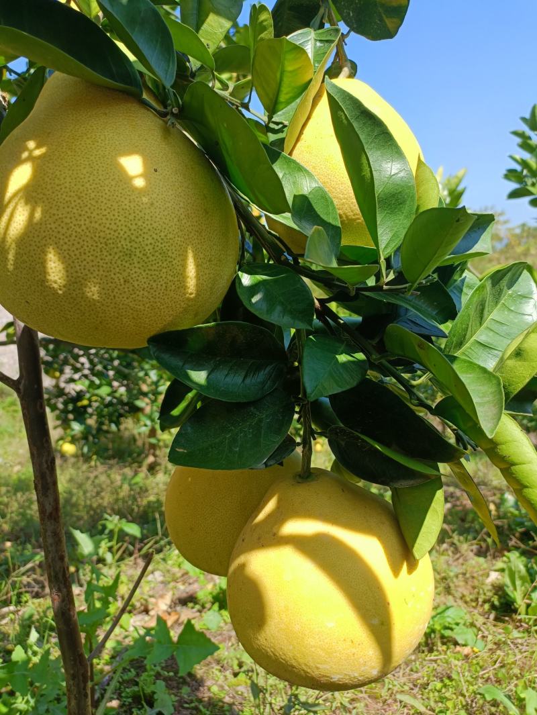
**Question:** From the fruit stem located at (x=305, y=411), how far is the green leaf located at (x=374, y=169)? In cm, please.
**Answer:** 18.4 cm

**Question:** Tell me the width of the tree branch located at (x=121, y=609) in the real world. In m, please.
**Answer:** 0.005 m

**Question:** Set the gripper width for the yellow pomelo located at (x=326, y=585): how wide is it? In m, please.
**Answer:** 0.145 m

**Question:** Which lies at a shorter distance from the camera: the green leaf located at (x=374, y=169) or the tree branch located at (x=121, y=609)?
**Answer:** the green leaf

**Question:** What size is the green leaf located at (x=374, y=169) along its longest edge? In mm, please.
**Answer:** 116 mm

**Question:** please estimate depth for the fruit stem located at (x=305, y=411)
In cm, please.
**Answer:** 71.1 cm

